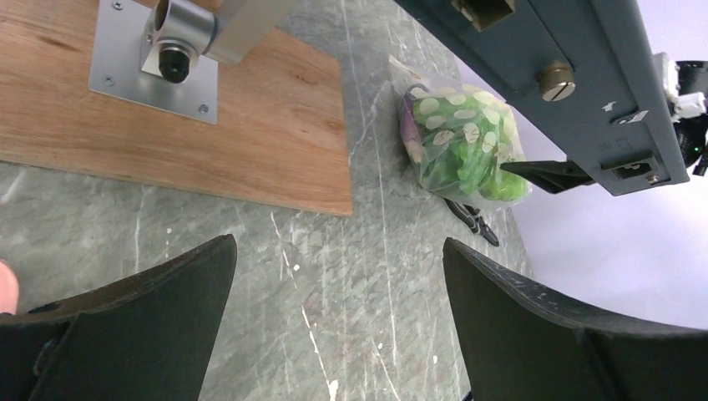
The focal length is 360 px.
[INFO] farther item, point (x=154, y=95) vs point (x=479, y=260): point (x=154, y=95)
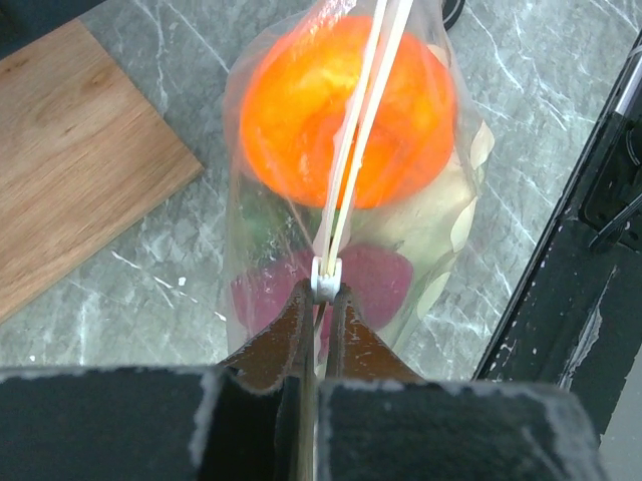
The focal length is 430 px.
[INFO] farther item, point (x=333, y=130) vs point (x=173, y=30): point (x=173, y=30)
